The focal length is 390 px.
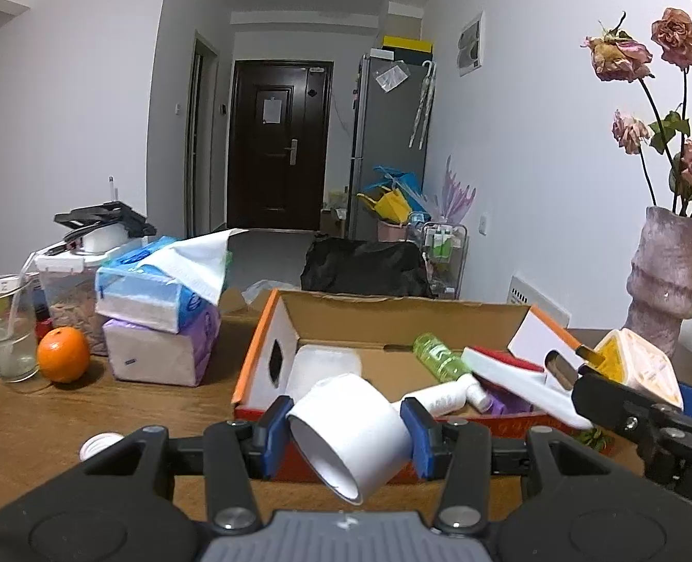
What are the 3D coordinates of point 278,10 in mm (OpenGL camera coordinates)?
(-761, 3113, -3568)

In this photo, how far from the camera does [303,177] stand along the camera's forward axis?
4.48m

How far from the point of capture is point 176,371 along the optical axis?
34.6cm

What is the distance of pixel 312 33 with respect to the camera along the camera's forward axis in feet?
12.71

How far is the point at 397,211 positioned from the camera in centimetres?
249.2

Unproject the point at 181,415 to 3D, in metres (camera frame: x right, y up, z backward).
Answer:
(-0.150, -0.119, -0.312)

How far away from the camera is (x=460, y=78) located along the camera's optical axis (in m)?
2.07

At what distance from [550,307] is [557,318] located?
0.201 ft

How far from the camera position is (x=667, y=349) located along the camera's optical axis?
1.412ft

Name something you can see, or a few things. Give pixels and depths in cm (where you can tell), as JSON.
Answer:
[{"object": "green bottle", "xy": [436, 356], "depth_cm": 39.8}, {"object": "white bottle", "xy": [447, 398], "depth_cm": 33.0}, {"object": "orange cardboard box", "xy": [269, 349], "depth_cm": 33.5}, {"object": "white cup", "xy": [351, 431], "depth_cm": 11.3}, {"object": "clear plastic container", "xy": [323, 367]}, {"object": "red-topped brush", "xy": [503, 367], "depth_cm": 31.9}]

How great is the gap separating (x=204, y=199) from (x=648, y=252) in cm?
382.4

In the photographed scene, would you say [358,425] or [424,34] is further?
[424,34]

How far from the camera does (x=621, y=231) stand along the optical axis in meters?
0.84

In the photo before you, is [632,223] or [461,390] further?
[632,223]

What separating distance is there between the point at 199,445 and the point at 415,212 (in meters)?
2.24

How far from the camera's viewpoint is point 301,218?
463.7 centimetres

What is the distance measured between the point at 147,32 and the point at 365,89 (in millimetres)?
1638

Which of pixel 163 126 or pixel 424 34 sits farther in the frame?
pixel 424 34
